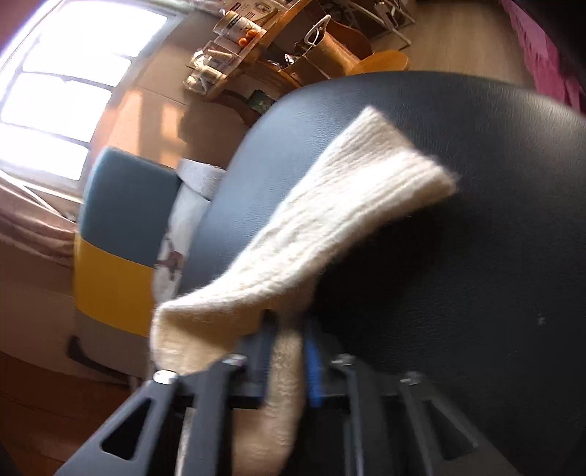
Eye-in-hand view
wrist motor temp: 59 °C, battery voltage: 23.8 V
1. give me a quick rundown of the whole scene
A crumpled cream cloth lies across a smooth black surface, with dark, blurry gripper fingers at the bottom of the frame. The view is tilted, and behind it there's a blue and yellow object, some wooden furniture with small items on it, and a bright window. A bit of pink fabric shows at the top right.
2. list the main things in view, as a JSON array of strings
["cream cloth", "black surface", "dark blurry gripper fingers", "blue and yellow object", "wooden furniture with small items on it", "bright window", "pink fabric"]
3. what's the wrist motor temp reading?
59 °C
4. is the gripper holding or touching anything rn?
It looks like the dark gripper fingers are at or against the cream cloth, but the blur makes it hard to tell if they're gripping it.
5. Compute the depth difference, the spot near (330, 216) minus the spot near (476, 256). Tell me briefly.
By about 33 millimetres.
